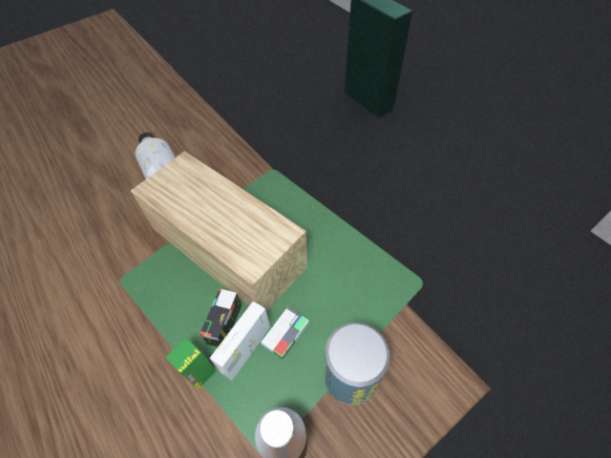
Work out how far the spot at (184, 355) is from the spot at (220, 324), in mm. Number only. 73
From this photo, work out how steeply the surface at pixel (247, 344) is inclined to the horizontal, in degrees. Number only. 90
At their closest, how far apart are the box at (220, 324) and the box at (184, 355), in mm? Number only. 20
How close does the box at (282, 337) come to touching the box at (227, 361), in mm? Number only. 5
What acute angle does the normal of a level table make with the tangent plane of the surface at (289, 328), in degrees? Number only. 90
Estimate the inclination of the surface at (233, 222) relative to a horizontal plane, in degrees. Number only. 0
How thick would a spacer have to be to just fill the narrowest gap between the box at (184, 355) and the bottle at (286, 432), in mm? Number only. 111
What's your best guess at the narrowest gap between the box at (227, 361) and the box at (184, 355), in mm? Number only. 7
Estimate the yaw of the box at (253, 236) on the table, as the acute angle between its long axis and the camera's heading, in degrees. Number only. 49
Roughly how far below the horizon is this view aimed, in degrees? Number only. 55
